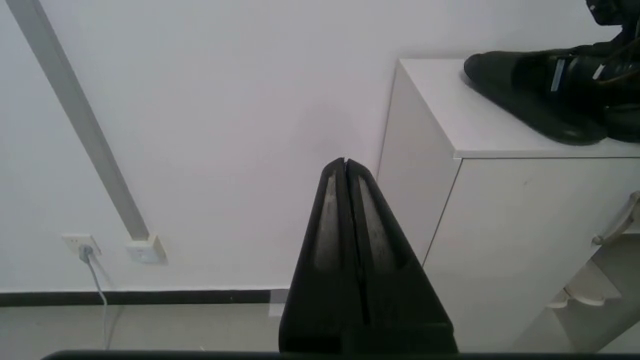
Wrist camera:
quick check: the cabinet near [500, 230] or point [393, 119] closer to cam?
=> Between the cabinet near [500, 230] and point [393, 119], the one closer to the camera is the cabinet near [500, 230].
I need to know: is the slippers near [545, 75] over 8 inches from the camera?
=> yes
Point [369, 36] and point [108, 329]: how much farther off is the second one (inches)?
=> In this image, point [108, 329] is behind point [369, 36] by roughly 17.7 inches.
Compare point [166, 138] with point [432, 146]: which one is closer to the camera?
=> In the depth comparison of point [166, 138] and point [432, 146], the closer one is point [432, 146].
Report the depth value at point [635, 153]. [inches]
=> The estimated depth of point [635, 153] from the camera is 15.4 inches.
How far is point [535, 305] from me, looking through this camera (inches)?
=> From where the picture was taken, point [535, 305] is about 25.1 inches away.
